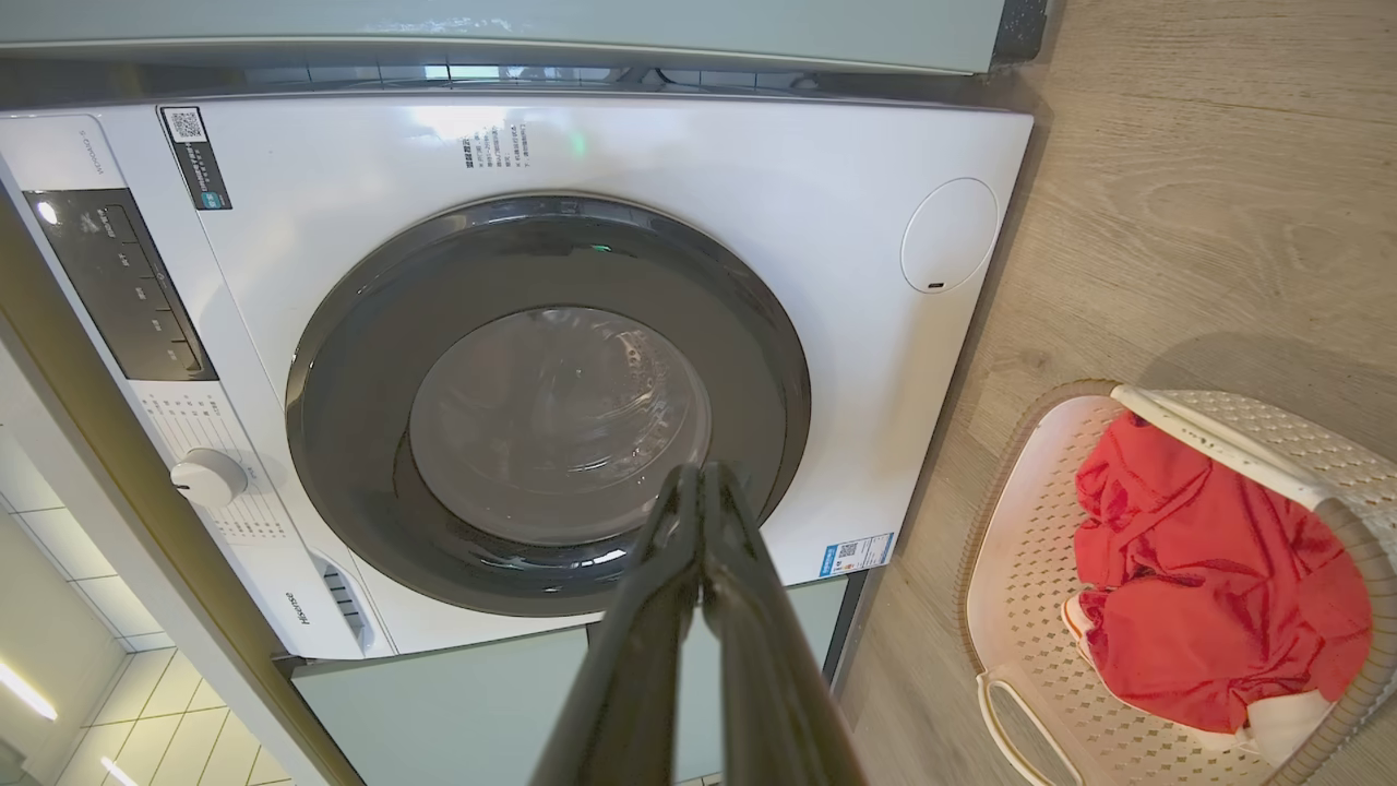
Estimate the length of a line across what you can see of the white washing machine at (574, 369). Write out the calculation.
Physical span ≈ 81.3 cm
Opposite edges: (117, 382), (955, 359)
Span in the image = √((955 - 117)² + (382 - 359)²) = 838 px
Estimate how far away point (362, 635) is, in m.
0.626
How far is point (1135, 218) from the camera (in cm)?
44.6
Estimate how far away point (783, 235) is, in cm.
49.5
